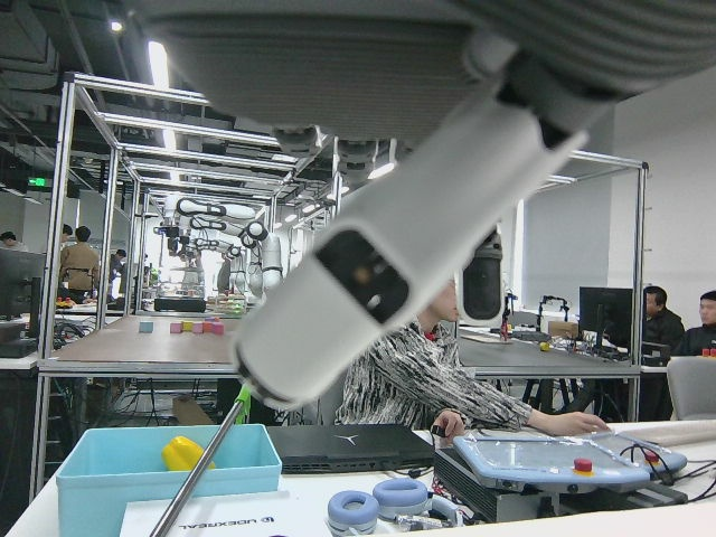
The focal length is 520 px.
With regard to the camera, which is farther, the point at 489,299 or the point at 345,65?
the point at 489,299

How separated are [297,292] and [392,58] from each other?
3.7 cm

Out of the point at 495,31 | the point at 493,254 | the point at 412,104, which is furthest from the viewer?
the point at 493,254

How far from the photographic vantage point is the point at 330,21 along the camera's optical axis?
72 mm

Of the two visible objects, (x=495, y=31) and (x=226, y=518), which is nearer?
(x=495, y=31)

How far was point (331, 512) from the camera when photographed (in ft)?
2.235

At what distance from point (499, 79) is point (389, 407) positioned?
127.8 cm

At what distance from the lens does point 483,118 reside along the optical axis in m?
0.072

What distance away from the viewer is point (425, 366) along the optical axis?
4.219 feet

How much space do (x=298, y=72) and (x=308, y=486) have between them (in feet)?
2.859

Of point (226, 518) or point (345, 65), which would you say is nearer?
point (345, 65)

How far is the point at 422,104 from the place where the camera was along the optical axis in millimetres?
88

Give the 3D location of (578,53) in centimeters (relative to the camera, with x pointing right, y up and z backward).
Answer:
(2.7, 2.6, -6.3)

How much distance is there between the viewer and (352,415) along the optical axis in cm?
133.2

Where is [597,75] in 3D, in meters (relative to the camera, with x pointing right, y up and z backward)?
(0.030, 0.024, -0.065)

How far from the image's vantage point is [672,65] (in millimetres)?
65

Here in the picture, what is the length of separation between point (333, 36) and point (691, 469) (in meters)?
1.148

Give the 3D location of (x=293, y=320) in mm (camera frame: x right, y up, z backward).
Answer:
(-9, -8, -72)

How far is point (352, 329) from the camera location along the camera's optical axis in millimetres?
72

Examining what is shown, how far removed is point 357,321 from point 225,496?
0.766 meters

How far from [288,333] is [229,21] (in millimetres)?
44

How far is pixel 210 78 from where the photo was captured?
8.2cm

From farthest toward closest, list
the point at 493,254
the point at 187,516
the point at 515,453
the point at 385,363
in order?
1. the point at 385,363
2. the point at 515,453
3. the point at 187,516
4. the point at 493,254
